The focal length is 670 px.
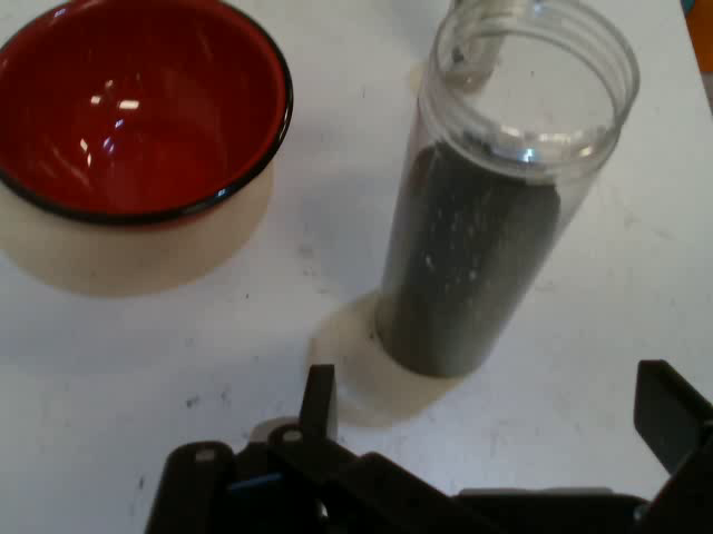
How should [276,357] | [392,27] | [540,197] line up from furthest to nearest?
[392,27], [276,357], [540,197]

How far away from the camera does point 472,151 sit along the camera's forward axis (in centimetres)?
19.6

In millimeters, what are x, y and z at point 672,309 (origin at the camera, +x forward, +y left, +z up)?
(365, -169, -23)

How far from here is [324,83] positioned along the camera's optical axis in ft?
1.417

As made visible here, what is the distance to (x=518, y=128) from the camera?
0.196m

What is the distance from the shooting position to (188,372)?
33.6 centimetres

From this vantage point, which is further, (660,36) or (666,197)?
(660,36)

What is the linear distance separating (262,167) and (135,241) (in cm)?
9.3

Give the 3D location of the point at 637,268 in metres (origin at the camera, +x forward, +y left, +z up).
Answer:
(0.377, -0.156, -0.001)

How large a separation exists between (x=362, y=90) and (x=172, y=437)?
0.791 ft

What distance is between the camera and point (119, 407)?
32.5cm

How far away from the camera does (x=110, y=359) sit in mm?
337

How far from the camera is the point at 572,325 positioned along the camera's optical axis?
0.358 metres

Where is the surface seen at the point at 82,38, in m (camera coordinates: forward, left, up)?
(0.377, 0.152, 0.127)

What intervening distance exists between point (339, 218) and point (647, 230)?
177 millimetres

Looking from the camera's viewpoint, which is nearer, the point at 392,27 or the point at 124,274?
the point at 124,274

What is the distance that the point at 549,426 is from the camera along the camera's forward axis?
33.1cm

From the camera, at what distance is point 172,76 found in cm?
39.7

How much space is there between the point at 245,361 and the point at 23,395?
10.5 cm

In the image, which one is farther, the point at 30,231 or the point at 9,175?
the point at 30,231

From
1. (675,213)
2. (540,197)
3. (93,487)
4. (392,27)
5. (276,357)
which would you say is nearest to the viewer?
(540,197)

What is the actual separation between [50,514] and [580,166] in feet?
0.871

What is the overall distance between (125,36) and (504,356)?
275 millimetres
